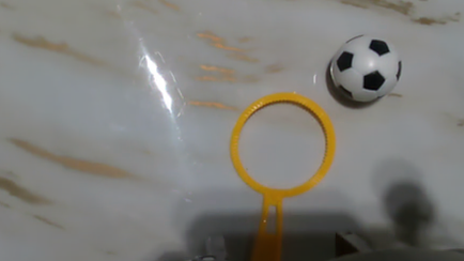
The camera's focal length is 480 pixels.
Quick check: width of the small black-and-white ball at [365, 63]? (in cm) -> ~3.4 cm.
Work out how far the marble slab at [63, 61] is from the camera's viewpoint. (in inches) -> ~10.8 in.
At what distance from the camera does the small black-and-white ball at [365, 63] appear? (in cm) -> ~24.7 cm.
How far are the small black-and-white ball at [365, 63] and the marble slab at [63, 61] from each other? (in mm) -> ~164 mm.
